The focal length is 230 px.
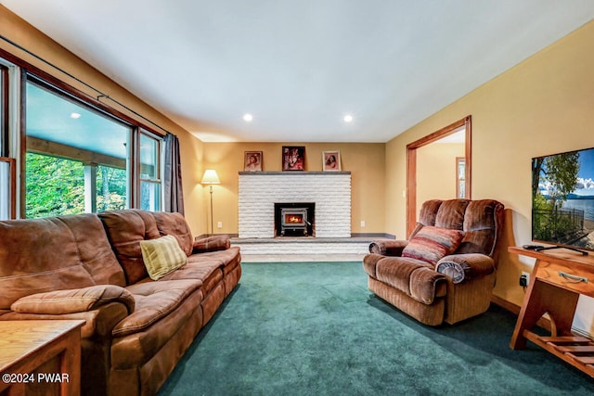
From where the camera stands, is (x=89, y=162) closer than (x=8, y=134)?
No

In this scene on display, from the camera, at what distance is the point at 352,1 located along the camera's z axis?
57.2 inches

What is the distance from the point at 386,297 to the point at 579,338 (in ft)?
4.15

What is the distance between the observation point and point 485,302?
6.87 ft

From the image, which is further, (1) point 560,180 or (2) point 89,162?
(2) point 89,162

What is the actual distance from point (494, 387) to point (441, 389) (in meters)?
0.31

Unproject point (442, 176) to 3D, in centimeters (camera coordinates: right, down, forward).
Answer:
(293, -43, 470)

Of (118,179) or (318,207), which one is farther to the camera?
(318,207)

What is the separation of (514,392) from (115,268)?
2695 millimetres

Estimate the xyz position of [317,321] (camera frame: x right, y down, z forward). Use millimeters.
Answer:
(185, 1096, 2072)

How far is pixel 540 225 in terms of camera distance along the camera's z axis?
6.30 feet

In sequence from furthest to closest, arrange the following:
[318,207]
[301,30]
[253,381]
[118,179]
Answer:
[318,207], [118,179], [301,30], [253,381]

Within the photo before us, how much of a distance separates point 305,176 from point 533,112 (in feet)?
11.4

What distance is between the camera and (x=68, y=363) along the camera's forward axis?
0.97 meters

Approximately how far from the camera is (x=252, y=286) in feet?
9.62

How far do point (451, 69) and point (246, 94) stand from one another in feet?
6.99

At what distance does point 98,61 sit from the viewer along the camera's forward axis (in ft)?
6.92

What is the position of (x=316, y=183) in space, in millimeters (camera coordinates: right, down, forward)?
(404, -315, 4953)

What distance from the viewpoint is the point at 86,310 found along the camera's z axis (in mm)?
1121

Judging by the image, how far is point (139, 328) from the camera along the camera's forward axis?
3.92 feet

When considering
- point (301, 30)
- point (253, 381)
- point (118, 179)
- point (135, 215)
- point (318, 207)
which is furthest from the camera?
point (318, 207)

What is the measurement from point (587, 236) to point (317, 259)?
125 inches

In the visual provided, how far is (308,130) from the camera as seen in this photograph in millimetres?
4250
